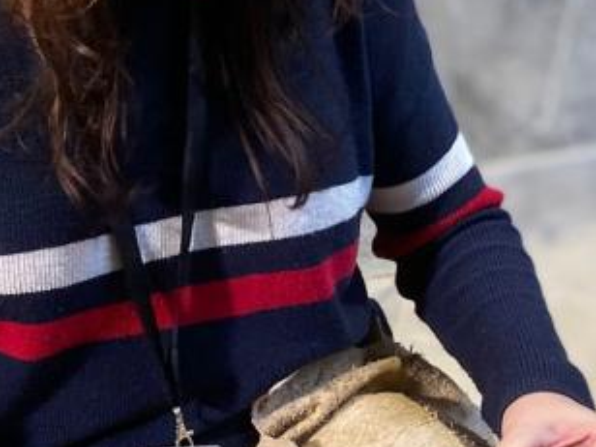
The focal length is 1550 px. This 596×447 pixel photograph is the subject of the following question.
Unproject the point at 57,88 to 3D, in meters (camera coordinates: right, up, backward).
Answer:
(-0.16, 0.09, -1.01)

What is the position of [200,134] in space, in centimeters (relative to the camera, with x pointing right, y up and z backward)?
(-7, 6, -108)

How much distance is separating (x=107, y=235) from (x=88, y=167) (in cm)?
6

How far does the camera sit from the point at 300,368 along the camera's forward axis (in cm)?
115

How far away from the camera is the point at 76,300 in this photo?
107 cm

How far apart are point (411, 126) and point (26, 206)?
1.13ft

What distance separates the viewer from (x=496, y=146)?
3.22 metres

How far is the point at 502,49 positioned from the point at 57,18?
2.23 m

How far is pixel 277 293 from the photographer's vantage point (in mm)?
1139

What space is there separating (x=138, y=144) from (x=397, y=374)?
26cm

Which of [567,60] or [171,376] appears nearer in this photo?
[171,376]

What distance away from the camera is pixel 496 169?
3.21 metres

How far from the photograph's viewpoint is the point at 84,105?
103cm

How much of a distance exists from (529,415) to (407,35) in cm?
32

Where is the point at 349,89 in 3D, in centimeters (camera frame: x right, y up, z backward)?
(4, 10, -118)

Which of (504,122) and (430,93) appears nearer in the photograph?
(430,93)

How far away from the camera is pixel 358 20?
1.17 meters

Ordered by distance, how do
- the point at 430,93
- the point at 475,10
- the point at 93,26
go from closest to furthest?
the point at 93,26 < the point at 430,93 < the point at 475,10

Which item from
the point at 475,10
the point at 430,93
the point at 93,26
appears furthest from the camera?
the point at 475,10

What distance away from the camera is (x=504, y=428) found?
1.12m

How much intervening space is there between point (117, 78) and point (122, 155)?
6 cm

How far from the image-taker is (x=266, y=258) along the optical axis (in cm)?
113
